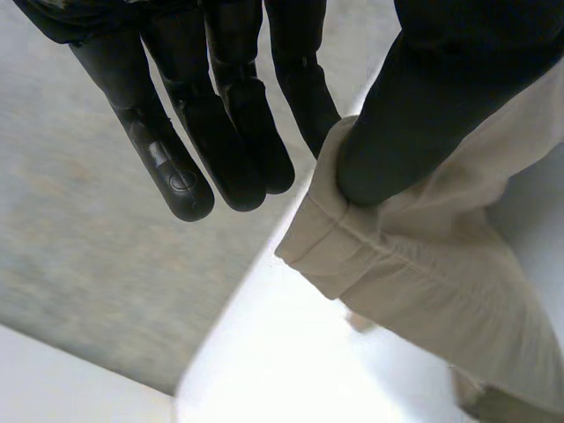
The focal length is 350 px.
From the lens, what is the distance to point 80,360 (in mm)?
690

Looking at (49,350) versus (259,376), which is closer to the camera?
(259,376)

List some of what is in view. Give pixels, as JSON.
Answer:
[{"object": "shorts", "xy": [423, 282]}]

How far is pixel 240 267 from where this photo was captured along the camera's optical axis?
798 mm

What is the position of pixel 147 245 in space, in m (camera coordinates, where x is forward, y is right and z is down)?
(0.727, -0.285, 0.065)

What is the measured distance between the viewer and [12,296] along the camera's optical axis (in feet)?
2.15

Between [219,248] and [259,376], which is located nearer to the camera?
[259,376]

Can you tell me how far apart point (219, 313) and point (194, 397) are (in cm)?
18.3

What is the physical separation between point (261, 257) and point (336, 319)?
364 millimetres

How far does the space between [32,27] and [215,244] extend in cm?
53.0

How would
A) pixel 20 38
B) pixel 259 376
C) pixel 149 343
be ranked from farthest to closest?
pixel 149 343 > pixel 20 38 > pixel 259 376

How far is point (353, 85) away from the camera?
0.85m

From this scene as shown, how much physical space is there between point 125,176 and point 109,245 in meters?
0.14

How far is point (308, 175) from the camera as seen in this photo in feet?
2.74

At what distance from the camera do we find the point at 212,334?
0.76 m

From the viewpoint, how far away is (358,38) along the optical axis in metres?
0.84

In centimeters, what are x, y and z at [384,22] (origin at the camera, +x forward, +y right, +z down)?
(85.8, 25.5, -48.1)

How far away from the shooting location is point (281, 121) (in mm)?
797
